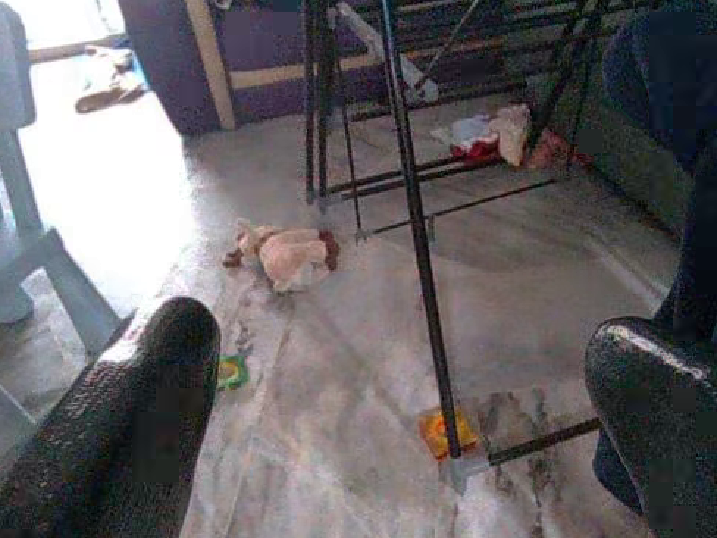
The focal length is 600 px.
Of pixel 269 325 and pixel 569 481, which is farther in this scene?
pixel 269 325

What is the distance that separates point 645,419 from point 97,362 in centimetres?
7.7

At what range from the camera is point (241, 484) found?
842mm

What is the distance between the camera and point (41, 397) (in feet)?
3.241

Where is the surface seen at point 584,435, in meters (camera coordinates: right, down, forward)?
(0.335, 0.248, 0.856)

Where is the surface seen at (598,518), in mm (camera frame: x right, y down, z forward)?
(321, 334, 764)

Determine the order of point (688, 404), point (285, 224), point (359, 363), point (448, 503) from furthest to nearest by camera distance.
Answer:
point (285, 224)
point (359, 363)
point (448, 503)
point (688, 404)

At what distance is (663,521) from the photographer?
8.0 centimetres

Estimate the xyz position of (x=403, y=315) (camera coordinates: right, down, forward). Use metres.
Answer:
(0.081, 0.085, 1.074)

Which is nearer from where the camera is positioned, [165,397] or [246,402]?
[165,397]

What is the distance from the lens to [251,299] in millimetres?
1135

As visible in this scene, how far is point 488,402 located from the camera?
0.919 metres

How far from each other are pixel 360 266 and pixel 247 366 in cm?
31.1

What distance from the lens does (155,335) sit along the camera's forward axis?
3.25 inches

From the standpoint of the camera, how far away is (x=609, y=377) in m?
0.092

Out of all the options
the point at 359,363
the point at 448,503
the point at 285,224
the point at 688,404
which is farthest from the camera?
the point at 285,224

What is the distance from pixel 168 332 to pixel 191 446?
1.8cm

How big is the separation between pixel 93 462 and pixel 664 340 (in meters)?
0.075

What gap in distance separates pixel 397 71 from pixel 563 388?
0.573 meters

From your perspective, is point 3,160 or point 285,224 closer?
point 3,160

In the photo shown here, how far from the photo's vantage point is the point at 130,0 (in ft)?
4.526

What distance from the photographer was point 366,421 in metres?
0.907

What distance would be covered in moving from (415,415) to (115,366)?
2.856 ft
